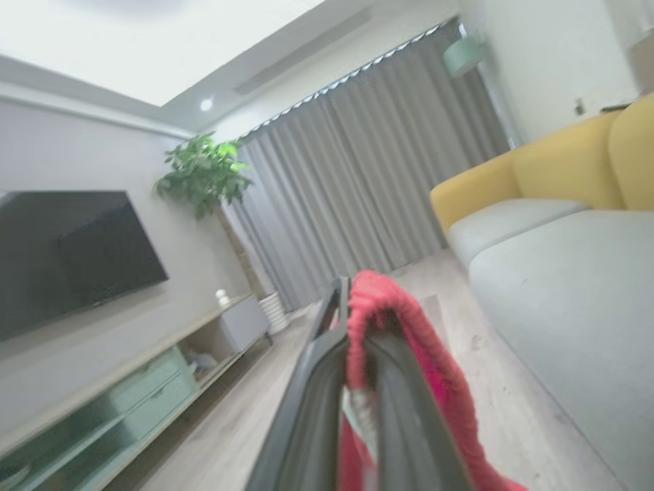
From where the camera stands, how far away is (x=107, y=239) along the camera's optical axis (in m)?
2.200

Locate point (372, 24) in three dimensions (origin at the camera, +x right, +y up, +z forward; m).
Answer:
(0.442, 2.145, 3.268)

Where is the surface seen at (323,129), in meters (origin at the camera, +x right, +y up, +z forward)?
(-0.034, 1.217, 3.586)

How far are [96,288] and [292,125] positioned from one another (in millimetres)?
2470

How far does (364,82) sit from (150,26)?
1933 millimetres

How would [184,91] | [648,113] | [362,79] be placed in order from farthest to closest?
[362,79], [184,91], [648,113]

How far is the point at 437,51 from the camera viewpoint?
3224 millimetres

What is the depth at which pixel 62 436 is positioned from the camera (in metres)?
1.551

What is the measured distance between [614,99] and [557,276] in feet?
4.369

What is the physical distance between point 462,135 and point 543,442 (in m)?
3.053

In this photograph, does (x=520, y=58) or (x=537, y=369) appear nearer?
(x=537, y=369)

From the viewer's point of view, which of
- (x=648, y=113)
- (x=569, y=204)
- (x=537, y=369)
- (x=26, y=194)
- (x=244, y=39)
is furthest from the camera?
(x=244, y=39)

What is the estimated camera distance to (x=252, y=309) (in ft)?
9.065

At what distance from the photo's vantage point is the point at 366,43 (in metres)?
3.316

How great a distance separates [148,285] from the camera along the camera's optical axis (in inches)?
91.32

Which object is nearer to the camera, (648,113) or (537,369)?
(537,369)

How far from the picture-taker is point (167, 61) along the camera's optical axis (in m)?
2.602

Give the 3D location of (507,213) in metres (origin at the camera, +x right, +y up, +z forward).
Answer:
(1.066, 0.192, 1.890)

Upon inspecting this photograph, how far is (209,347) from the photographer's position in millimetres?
2462

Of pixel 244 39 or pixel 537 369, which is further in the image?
pixel 244 39

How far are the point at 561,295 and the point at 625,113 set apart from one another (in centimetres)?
91.1

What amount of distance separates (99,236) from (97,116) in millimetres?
1070

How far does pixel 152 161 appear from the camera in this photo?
9.983 feet
